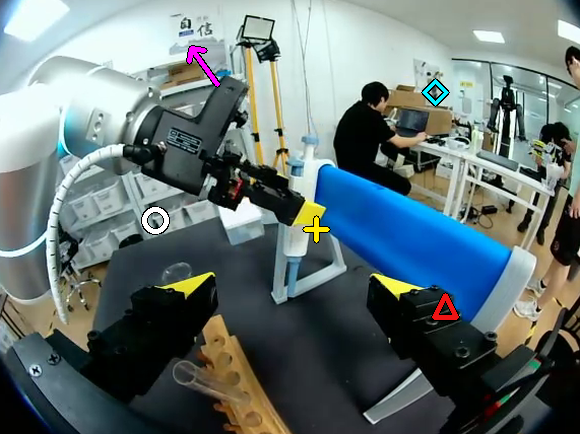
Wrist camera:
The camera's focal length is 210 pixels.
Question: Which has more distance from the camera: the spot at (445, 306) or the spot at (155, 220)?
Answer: the spot at (155, 220)

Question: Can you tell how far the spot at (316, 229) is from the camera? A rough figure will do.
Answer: ~0.6 m

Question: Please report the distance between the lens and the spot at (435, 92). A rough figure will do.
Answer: ~3.2 m

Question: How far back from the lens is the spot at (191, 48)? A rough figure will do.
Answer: ~1.5 m

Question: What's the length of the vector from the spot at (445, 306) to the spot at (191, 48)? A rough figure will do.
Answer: ~2.5 m

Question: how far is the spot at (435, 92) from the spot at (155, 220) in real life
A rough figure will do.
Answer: ~5.3 m

